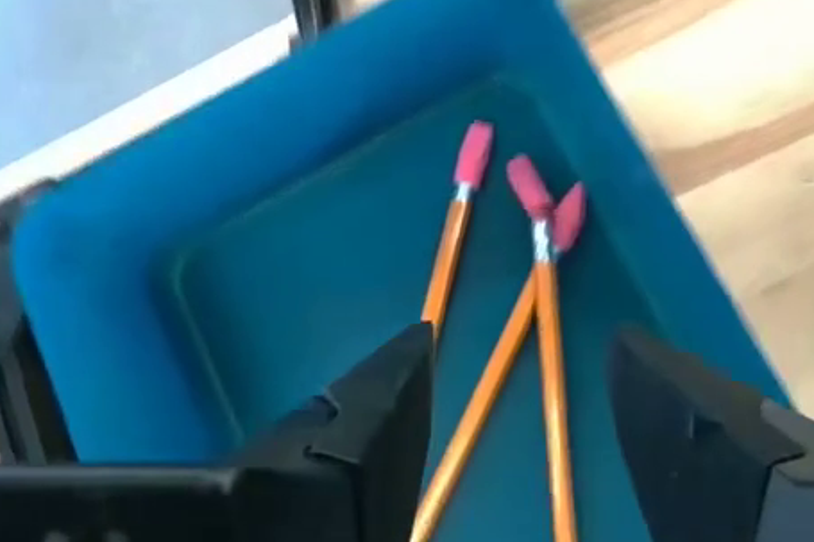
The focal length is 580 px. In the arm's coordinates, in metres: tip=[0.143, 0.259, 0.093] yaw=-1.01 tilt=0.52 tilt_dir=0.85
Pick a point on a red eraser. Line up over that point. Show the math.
Red eraser: pixel (480, 135)
Spot straight below the gripper: (552, 344)
Gap right in the picture ≈ -0.026 m
Gap up in the picture ≈ 0.080 m
Picture right, in the arm's axes = (cos(yaw), sin(yaw)) = (cos(-1.01), sin(-1.01)) = (0.532, -0.847)
Picture up, in the arm's axes = (-sin(yaw), cos(yaw)) = (0.847, 0.532)
Move = gap right × picture right + gap up × picture up = -0.026 × (0.532, -0.847) + 0.080 × (0.847, 0.532) = (0.054, 0.065) m
Goal = tip + move = (0.143, 0.259) + (0.054, 0.065) = (0.197, 0.324) m
Distance to move = √(0.054² + 0.065²) = 0.085 m
Lined up to begin with (within 0.02 m)? 0.085 ≥ 0.02, so no
